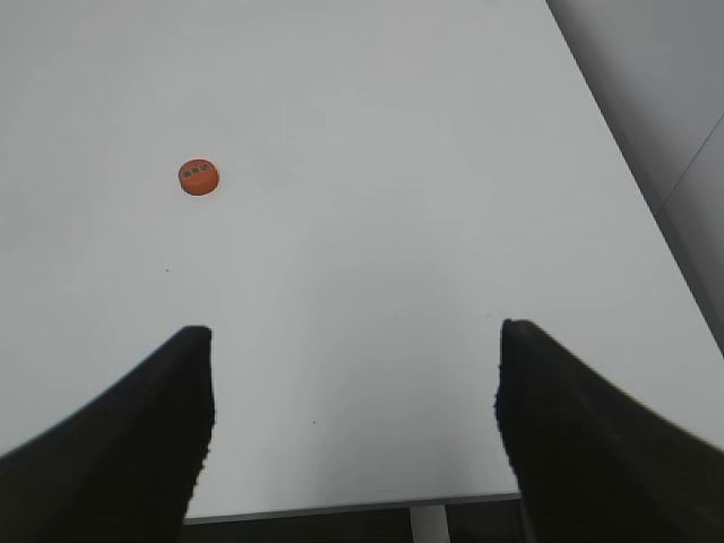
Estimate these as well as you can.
Side to side, the width of the orange cap near x=197, y=174 is about 2.9 centimetres.
The z-distance from the camera to the orange cap near x=197, y=174 is 42.9 centimetres.
